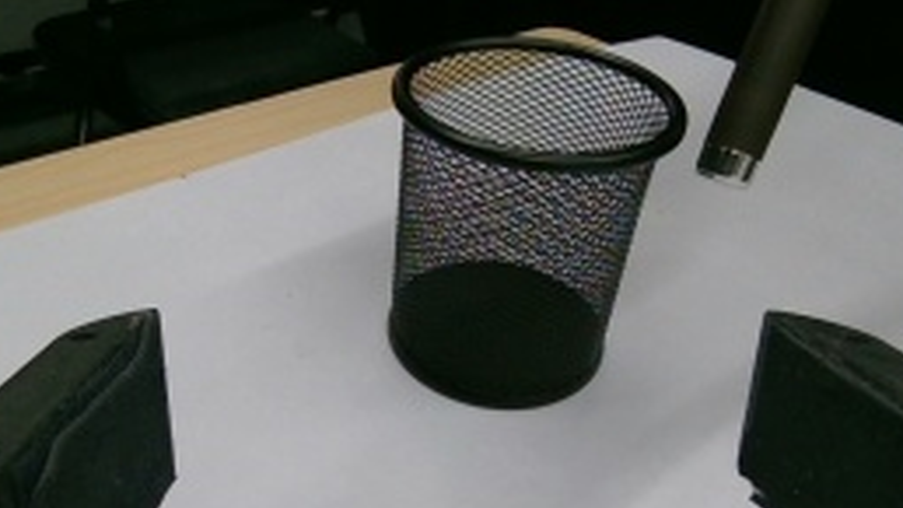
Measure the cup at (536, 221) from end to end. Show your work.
Real size ≈ 12.7 cm
Opposite edges: (534, 405), (539, 40)
Size in pixels = √((539 - 534)² + (405 - 40)²) = 365 px
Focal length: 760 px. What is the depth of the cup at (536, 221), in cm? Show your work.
Depth = focal length × real size / size in pixels = 760 × 12.7 / 365 = 26.4 cm
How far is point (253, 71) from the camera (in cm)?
100.9
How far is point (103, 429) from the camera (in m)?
0.08
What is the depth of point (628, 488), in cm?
24.5
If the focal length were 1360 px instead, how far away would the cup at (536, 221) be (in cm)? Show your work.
Depth = focal length × real size / size in pixels = 1360 × 12.7 / 365 = 47.3 cm
